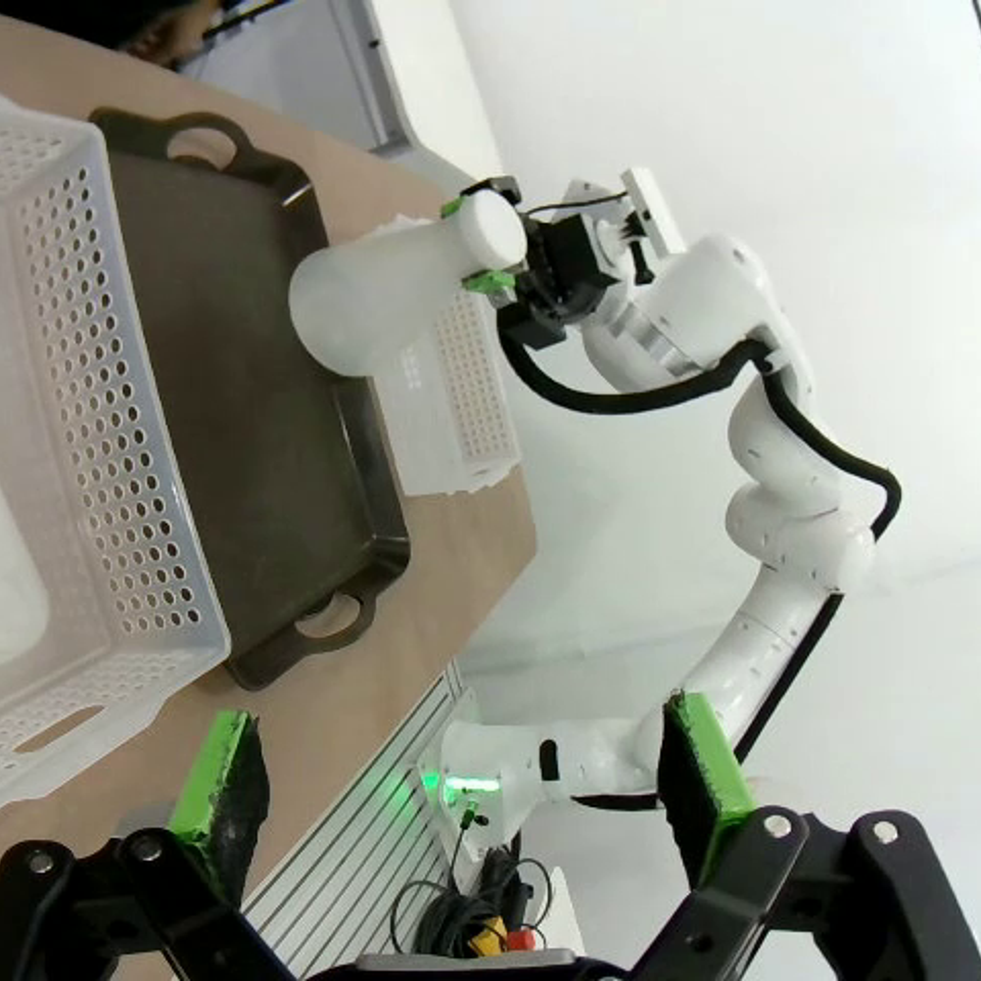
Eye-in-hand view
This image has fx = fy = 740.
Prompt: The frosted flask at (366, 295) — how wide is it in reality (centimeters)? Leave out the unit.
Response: 8.0

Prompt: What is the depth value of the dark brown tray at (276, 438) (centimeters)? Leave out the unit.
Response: 55.6

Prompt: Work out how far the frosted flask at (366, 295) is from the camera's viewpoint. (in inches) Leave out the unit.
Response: 21.7

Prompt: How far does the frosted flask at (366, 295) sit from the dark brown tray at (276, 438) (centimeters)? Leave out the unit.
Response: 12.9

